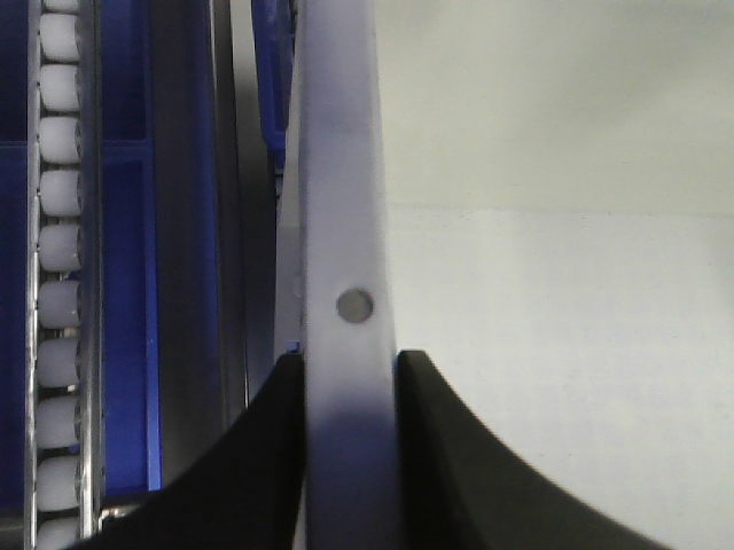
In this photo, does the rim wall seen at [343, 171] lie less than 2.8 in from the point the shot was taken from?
no
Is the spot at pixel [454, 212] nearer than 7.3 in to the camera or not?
no
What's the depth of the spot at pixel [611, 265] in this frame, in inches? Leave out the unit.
13.7
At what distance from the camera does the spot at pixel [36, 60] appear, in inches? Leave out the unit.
14.3
